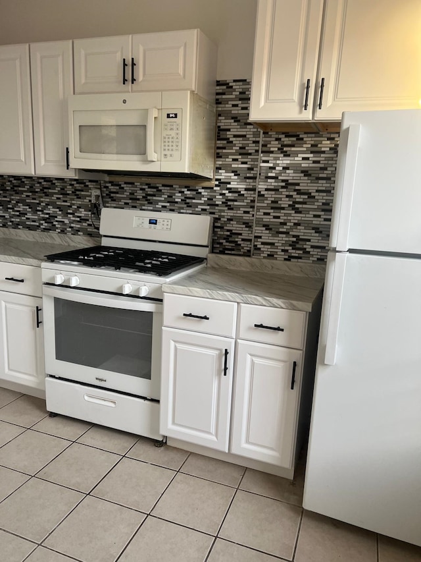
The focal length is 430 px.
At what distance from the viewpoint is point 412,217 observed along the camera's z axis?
1.41 m

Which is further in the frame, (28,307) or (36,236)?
(36,236)

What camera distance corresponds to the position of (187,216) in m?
2.50

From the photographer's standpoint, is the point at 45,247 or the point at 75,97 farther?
the point at 45,247

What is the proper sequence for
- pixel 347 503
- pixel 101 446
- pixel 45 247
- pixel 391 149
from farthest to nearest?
pixel 45 247 > pixel 101 446 > pixel 347 503 > pixel 391 149

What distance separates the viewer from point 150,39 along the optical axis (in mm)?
2189

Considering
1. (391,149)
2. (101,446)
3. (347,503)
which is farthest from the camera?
(101,446)

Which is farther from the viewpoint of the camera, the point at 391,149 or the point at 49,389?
the point at 49,389

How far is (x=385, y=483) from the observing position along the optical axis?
158 cm

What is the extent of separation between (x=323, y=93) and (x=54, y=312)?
169 centimetres

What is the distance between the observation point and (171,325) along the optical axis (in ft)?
6.48

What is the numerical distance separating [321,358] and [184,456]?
37.7 inches

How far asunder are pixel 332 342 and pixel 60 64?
6.91ft

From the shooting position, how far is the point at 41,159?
2.58 meters

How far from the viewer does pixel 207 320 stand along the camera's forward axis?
1.91 metres

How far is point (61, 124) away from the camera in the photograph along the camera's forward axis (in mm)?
2482

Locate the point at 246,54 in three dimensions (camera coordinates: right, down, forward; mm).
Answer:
(194, -1224, 2314)

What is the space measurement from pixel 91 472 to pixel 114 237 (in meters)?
1.36

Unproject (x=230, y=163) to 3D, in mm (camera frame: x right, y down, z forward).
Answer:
(114, -667, 2438)

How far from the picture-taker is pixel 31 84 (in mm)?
2508

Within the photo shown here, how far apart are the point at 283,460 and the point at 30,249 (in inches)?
75.2

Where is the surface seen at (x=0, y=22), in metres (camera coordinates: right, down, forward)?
(-1.39, -1.71, 2.84)

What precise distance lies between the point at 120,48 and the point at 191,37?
0.40 meters
